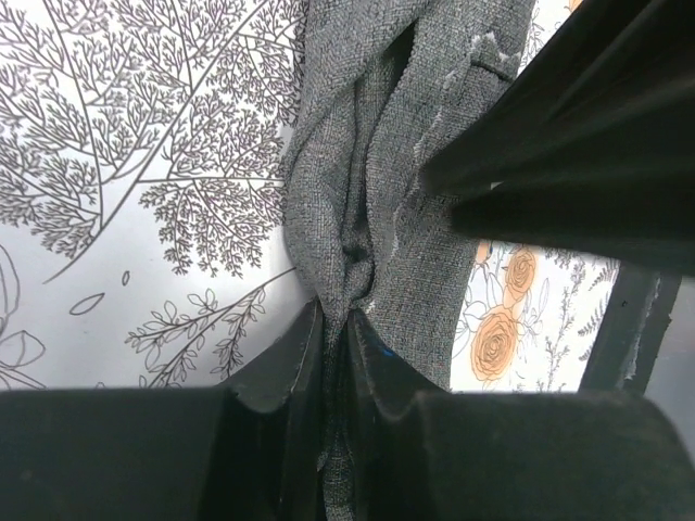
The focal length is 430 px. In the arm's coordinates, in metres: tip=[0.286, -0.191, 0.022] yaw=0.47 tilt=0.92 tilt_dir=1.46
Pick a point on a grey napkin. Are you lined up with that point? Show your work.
Grey napkin: pixel (402, 73)
Going straight down, the gripper lands at: (324, 311)
Error right in the image ≈ 0.013 m
Error up in the image ≈ 0.079 m
Image right, in the arm's axes = (cos(yaw), sin(yaw)) = (cos(0.47), sin(0.47)) = (0.892, 0.453)
Image up, in the arm's axes = (-sin(yaw), cos(yaw)) = (-0.453, 0.892)
Move = error right · image right + error up · image up = 0.013 · (0.892, 0.453) + 0.079 · (-0.453, 0.892) = (-0.024, 0.076) m
Target = tip + move = (0.286, -0.191) + (-0.024, 0.076) = (0.262, -0.115) m
Length of the move = √((-0.024)² + 0.076²) = 0.080 m
Lined up (within 0.02 m)? 0.080 ≥ 0.02, so no
